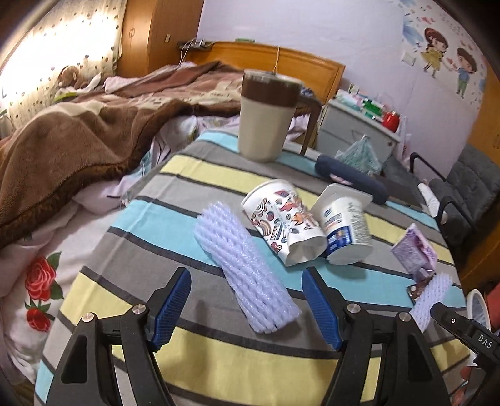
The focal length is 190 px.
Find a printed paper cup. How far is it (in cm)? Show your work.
Pixel: (275, 207)
Edges: (259, 185), (309, 260)
Apparent size = √((309 − 259)² + (260 − 185)²) = 90 px
Real size ≈ 8.7 cm
Distance = focal length × real size / apparent size = 190 × 8.7 / 90 = 18.4 cm
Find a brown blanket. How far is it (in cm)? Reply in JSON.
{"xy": [110, 146], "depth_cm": 32.5}
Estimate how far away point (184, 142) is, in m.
0.382
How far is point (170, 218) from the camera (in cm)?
17.9
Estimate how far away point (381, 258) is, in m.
0.198
